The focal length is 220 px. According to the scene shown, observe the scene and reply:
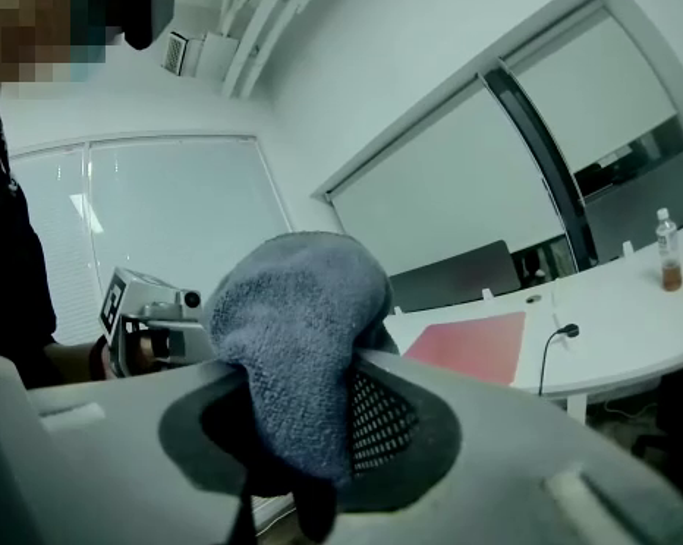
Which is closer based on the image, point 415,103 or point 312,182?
point 415,103

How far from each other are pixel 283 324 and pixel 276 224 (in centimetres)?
141.2

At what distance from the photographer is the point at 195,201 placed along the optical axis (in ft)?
3.515

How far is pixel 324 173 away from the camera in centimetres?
144.4

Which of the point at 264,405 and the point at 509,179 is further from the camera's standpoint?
the point at 509,179

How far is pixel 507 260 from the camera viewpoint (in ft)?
2.888

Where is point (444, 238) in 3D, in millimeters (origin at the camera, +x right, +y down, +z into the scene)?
(596, -185, 1223)

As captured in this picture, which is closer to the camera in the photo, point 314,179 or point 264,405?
point 264,405

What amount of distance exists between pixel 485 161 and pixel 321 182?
1.038m

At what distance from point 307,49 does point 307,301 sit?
196.0cm

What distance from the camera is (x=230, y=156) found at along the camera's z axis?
1.257m

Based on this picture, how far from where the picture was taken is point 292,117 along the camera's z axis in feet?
4.800

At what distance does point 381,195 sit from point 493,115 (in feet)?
2.579

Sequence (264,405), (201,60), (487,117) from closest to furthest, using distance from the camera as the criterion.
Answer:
(264,405) < (487,117) < (201,60)

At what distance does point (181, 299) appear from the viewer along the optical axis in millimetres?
196

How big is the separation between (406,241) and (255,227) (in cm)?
95.9

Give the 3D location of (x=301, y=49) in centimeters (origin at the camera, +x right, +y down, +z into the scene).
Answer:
(-26.0, -168.8, 116.4)

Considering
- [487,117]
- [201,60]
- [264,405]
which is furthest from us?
[201,60]

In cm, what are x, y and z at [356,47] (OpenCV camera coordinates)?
(13.7, -132.8, 93.5)

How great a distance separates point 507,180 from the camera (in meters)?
0.910

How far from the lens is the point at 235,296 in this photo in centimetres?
8.9

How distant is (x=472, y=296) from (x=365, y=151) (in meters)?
1.014

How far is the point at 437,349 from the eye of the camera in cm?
83.9
